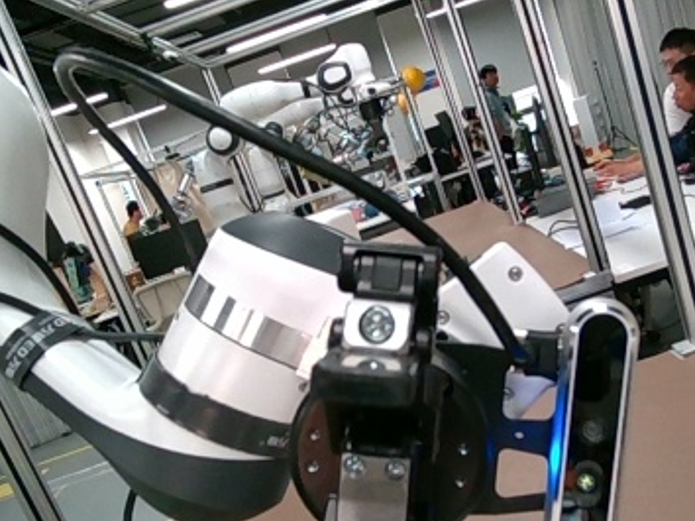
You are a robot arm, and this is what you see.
Question: what depth is pixel (x=617, y=411) at
Answer: Maybe 23.4 centimeters.

Question: what depth is pixel (x=427, y=411) at
Answer: Maybe 24.8 centimeters.

Question: what depth is pixel (x=395, y=474) at
Answer: Maybe 24.1 centimeters.

Question: what depth is pixel (x=656, y=441) at
Answer: Maybe 96.9 centimeters.

Question: what depth is pixel (x=112, y=455) at
Answer: Maybe 37.1 centimeters.

Question: what depth is pixel (x=497, y=360) at
Answer: Maybe 27.4 centimeters.

Question: Is distance camera to pixel (x=372, y=474) smaller than 20 centimeters?
Answer: no

Question: What is the Euclidean distance between pixel (x=395, y=474) and pixel (x=497, y=360)?
Answer: About 6.1 centimeters.

